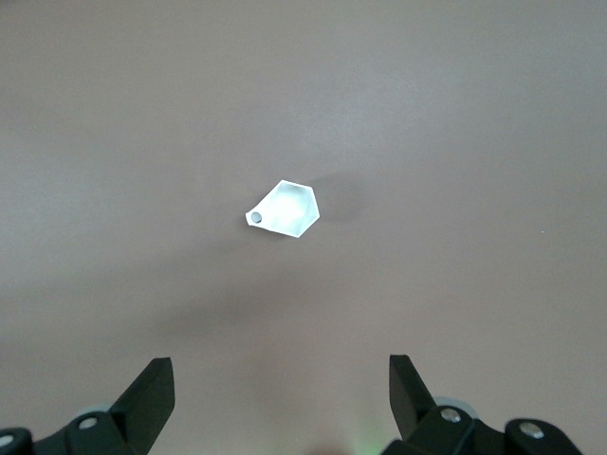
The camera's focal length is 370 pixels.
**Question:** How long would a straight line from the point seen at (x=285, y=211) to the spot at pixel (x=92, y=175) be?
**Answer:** about 347 mm

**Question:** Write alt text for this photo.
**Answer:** A small, pale, angular piece with a hole at one end lies on a plain grey surface, with black gripper fingers at the bottom edge.

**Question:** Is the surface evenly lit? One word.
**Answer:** No

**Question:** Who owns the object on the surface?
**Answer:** Can't tell from the photo.

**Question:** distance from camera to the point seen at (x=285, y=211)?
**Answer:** about 582 mm

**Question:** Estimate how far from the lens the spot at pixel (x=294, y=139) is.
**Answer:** about 619 mm

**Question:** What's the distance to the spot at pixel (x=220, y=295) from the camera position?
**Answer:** about 665 mm

